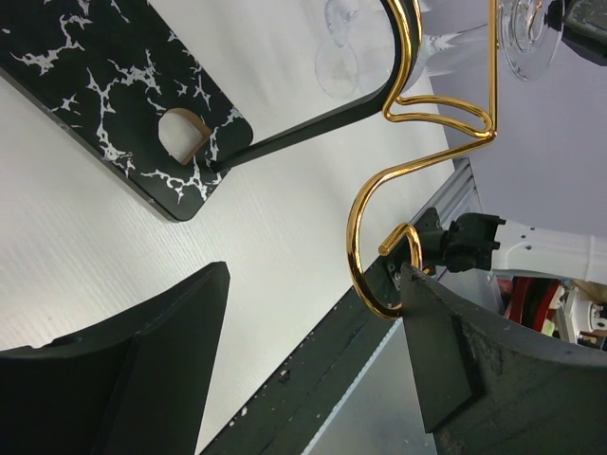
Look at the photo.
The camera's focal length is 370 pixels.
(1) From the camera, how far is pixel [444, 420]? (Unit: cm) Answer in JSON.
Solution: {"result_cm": 9.6}
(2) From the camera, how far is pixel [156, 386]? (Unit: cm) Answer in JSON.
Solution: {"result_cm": 8.4}
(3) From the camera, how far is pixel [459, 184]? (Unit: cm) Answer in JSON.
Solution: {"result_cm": 82.2}
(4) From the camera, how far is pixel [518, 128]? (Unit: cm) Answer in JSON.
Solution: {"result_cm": 75.7}
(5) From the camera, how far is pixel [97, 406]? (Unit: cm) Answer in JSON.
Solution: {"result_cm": 6.3}
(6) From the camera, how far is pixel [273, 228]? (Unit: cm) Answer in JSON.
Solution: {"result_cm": 45.9}
